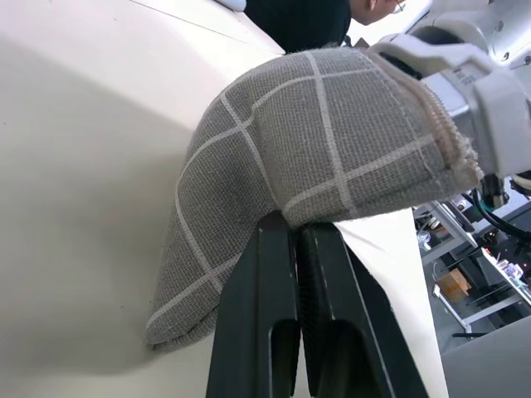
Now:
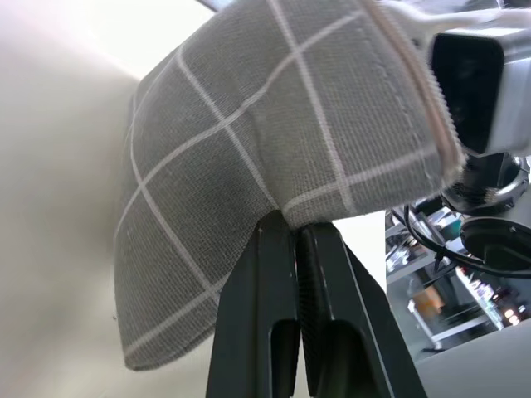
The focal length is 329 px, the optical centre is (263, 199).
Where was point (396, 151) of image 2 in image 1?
moved
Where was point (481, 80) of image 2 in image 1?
out of view
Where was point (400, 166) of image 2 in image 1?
moved
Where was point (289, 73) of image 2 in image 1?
moved
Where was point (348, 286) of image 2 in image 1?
on the gripper
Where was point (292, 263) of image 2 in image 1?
on the gripper
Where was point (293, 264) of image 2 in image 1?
on the gripper
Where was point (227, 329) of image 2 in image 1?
on the gripper
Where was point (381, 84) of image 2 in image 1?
moved
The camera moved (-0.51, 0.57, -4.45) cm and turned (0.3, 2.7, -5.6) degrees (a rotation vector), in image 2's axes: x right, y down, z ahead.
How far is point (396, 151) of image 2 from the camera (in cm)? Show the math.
Same point in image 1: it moved, so can't triangulate
Depth ~ 7.5 cm
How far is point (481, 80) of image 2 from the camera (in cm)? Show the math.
Same point in image 1: out of view, so can't triangulate
Depth ~ 12.2 cm
